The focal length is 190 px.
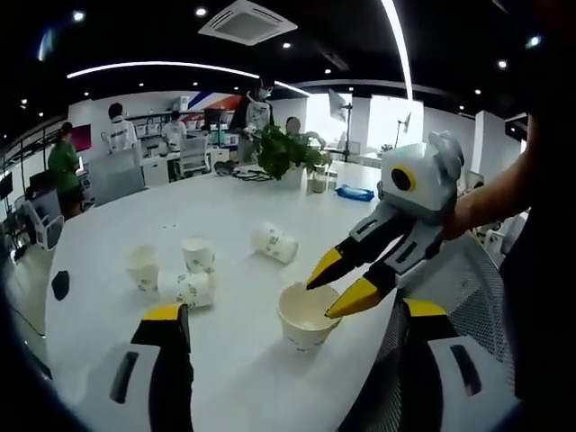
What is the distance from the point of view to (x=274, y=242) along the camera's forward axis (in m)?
0.385

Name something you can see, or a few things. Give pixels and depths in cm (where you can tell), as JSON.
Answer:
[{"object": "plant", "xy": [283, 148], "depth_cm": 77.4}, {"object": "mesh chair", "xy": [468, 270]}, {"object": "upright white paper cup", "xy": [304, 317], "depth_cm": 20.3}, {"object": "white table", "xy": [225, 207], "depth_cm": 66.5}]

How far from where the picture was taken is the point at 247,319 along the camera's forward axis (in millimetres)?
260

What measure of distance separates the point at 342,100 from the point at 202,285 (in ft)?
8.177

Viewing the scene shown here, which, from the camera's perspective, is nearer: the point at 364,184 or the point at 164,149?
the point at 364,184

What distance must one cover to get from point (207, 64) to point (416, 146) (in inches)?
172.46

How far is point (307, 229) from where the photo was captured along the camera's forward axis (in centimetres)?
55.1

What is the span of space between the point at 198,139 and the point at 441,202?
3237 mm

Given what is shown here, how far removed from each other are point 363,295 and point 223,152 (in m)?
3.444

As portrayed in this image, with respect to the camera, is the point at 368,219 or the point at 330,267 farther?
the point at 368,219

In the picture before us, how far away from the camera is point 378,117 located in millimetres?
4679

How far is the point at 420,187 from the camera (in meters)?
0.137

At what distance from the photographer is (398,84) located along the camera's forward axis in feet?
11.429

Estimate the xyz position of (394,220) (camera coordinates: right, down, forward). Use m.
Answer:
(0.109, 0.006, 0.182)

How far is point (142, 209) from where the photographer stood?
0.610 m

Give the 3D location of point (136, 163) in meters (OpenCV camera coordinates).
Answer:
(-1.239, -0.409, 1.084)

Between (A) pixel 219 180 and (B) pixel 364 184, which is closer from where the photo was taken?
(A) pixel 219 180

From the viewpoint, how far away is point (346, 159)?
2283 mm
